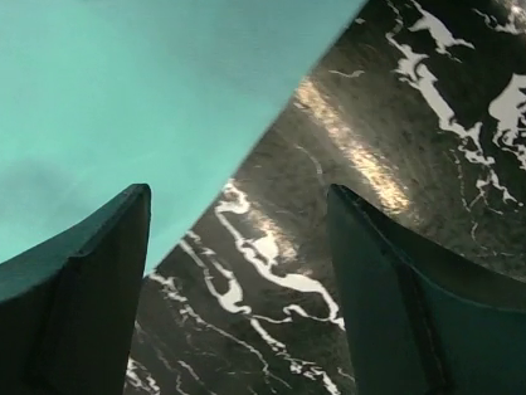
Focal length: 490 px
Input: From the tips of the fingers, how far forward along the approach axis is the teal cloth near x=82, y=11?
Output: In the gripper's forward direction, the gap from the tips to the teal cloth near x=82, y=11 measures 93 millimeters.
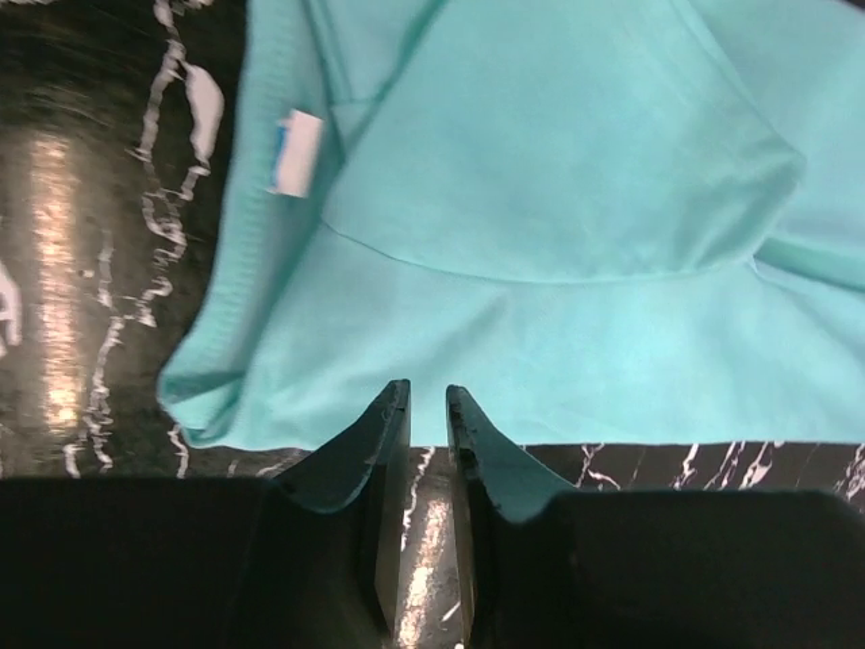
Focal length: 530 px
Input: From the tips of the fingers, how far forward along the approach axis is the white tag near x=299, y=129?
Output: In the gripper's forward direction, the gap from the tips to the white tag near x=299, y=129 measures 68 millimeters.
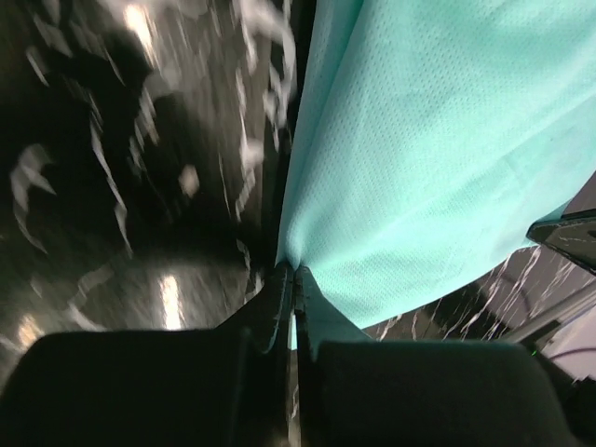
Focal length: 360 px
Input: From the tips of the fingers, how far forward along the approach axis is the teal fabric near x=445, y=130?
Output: In the gripper's forward direction, the gap from the tips to the teal fabric near x=445, y=130 measures 37 millimeters.
